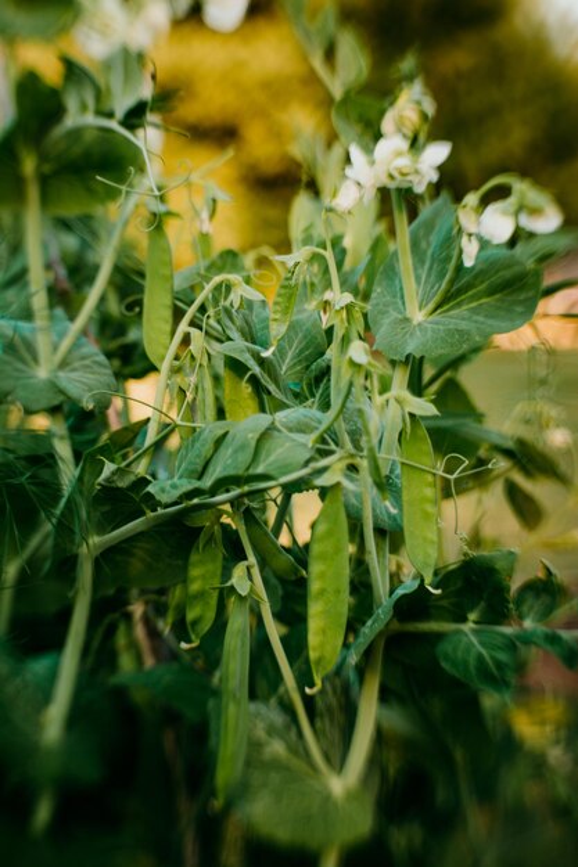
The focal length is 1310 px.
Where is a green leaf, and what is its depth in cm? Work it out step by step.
Pixel: (460, 301)
Edges: (369, 315), (539, 273)
Apparent span = √((539 − 369)² + (315 − 273)²) = 175 px
Real span ≈ 7.0 cm
Distance = focal length × real span / apparent span = 1310 × 7.0 / 175 = 52.4 cm
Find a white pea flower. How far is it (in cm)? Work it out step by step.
Pixel: (362, 172)
Edges: (352, 144), (372, 197)
Apparent span = √((372 − 352)² + (197 − 144)²) = 57 px
Real span ≈ 2.2 cm
Distance = focal length × real span / apparent span = 1310 × 2.2 / 57 = 50.6 cm
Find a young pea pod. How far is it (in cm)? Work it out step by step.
Pixel: (234, 698)
Edges: (223, 801), (240, 596)
Apparent span = √((240 − 223)² + (801 − 596)²) = 206 px
Real span ≈ 6.9 cm
Distance = focal length × real span / apparent span = 1310 × 6.9 / 206 = 43.9 cm
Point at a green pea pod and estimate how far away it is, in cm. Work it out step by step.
Pixel: (327, 585)
Edges: (318, 689), (334, 485)
Apparent span = √((334 − 318)² + (689 − 485)²) = 205 px
Real span ≈ 7.0 cm
Distance = focal length × real span / apparent span = 1310 × 7.0 / 205 = 44.7 cm
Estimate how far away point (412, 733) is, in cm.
48.6
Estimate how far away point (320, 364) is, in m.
0.506
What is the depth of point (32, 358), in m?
0.588
